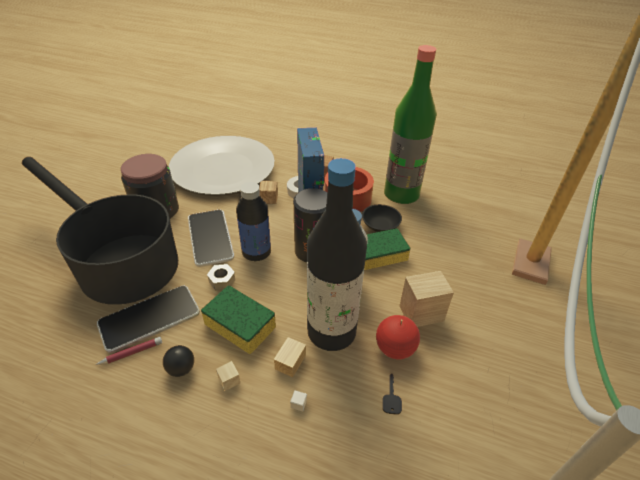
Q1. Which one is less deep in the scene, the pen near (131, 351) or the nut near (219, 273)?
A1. The pen

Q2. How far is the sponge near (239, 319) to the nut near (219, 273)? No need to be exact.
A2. 5 inches

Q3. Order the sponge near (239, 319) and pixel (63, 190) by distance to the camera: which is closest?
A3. The sponge near (239, 319)

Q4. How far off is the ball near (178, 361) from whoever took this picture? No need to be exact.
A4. 24 inches

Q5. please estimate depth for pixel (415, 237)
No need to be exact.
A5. 34 inches

